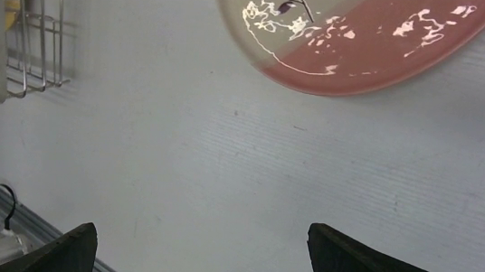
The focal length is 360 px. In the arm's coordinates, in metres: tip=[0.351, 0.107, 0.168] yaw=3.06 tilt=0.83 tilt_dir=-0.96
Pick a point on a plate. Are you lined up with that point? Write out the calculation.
Plate: at (330, 25)
Going straight down, the gripper lands at: (328, 161)
Error right in the picture ~ 0.001 m
Error up in the picture ~ 0.102 m
Picture right, in the arm's axes = (cos(yaw), sin(yaw)) = (cos(3.06), sin(3.06)) = (-0.997, 0.082)
Picture up, in the arm's axes = (-sin(yaw), cos(yaw)) = (-0.082, -0.997)
Move = error right * picture right + error up * picture up = 0.001 * (-0.997, 0.082) + 0.102 * (-0.082, -0.997) = (-0.009, -0.102) m
Goal = tip + move = (0.351, 0.107) + (-0.009, -0.102) = (0.342, 0.005) m
Distance to move = sqrt((-0.009)**2 + (-0.102)**2) = 0.102 m
Lined up (within 0.02 m)? 0.102 >= 0.02, so no
